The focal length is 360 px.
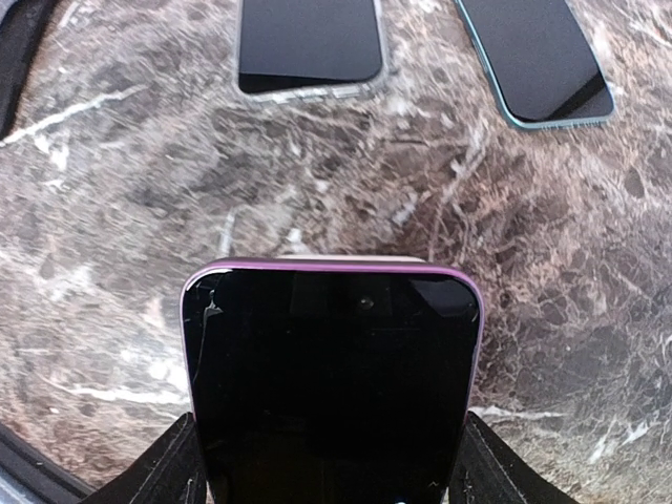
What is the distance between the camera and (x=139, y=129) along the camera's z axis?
6.62 inches

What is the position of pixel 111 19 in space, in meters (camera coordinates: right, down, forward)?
(-0.146, -0.159, 0.180)

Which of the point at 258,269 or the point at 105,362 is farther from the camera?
the point at 105,362

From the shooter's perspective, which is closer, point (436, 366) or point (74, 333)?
point (436, 366)

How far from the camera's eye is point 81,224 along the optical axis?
16.8 centimetres

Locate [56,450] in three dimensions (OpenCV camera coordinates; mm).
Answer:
(-173, 127, 161)

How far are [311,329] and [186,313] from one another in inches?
1.21

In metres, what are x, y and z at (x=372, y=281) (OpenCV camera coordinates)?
(0.011, 0.007, 0.082)

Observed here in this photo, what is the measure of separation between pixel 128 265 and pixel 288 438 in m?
0.13

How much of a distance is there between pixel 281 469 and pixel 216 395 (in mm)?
28

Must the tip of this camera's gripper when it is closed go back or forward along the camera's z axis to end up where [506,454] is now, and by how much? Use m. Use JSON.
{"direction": "back", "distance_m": 0.028}

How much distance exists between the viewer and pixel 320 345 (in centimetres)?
8.3

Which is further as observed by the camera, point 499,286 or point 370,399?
point 499,286

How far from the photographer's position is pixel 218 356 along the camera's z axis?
8.4cm

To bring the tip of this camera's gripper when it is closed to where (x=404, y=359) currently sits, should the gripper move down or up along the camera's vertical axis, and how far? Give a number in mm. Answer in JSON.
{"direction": "up", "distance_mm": 26}

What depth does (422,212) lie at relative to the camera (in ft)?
0.49

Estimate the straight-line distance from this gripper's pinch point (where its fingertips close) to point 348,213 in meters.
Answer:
0.09

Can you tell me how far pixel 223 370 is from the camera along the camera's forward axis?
8.4cm

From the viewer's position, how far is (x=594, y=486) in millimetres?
129

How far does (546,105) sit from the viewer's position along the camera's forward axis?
140mm

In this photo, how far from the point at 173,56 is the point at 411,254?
6.55 inches

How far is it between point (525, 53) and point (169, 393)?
0.24m

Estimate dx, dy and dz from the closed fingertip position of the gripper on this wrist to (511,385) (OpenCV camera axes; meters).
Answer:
(0.083, 0.008, 0.047)

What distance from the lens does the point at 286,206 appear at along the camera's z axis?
156 millimetres

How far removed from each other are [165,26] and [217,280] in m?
0.18
